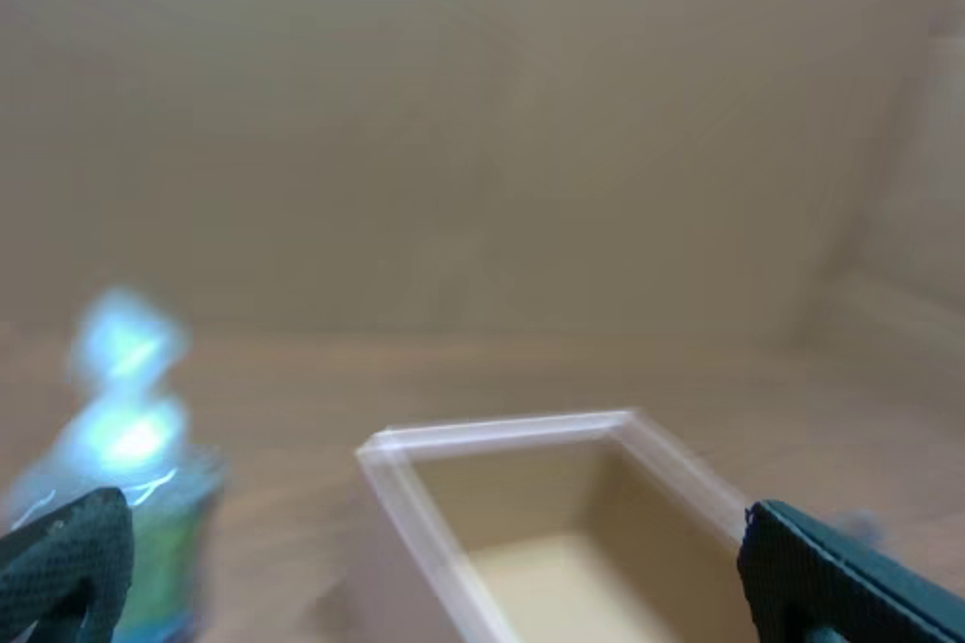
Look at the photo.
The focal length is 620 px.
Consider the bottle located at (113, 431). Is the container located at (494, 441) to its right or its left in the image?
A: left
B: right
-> B: right
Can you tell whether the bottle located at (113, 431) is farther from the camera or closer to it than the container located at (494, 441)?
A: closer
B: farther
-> A: closer
